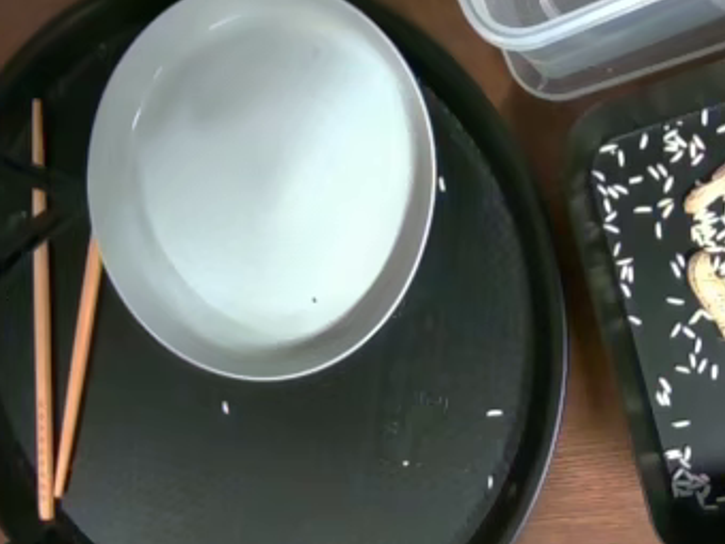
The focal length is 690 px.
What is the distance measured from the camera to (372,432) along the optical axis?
1.108 feet

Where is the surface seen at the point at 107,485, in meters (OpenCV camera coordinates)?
(-0.146, 0.123, 0.401)

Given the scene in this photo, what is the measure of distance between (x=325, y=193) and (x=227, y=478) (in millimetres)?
162

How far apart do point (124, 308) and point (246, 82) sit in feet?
0.46

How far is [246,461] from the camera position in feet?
1.20

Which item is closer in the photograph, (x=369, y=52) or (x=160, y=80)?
(x=369, y=52)

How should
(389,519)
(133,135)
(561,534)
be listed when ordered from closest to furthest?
(561,534) → (389,519) → (133,135)

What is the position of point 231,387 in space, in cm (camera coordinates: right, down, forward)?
(-6.8, 6.1, 36.7)

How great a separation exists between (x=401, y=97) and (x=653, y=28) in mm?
110

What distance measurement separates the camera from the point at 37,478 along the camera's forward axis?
16.52 inches

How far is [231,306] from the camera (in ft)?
1.19

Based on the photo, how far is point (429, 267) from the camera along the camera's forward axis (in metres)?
0.32

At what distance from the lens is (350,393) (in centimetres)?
34.1

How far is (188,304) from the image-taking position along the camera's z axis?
36.9 centimetres

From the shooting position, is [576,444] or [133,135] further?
[133,135]

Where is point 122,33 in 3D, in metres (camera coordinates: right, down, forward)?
(-0.124, -0.124, 0.377)

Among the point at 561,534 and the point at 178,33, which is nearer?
the point at 561,534

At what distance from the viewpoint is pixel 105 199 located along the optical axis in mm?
369

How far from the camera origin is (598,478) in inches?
11.93

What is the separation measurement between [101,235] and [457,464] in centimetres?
21.5

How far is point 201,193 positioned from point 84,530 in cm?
21.4

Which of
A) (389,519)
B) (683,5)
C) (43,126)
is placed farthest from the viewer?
(43,126)

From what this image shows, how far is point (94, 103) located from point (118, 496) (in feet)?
0.72
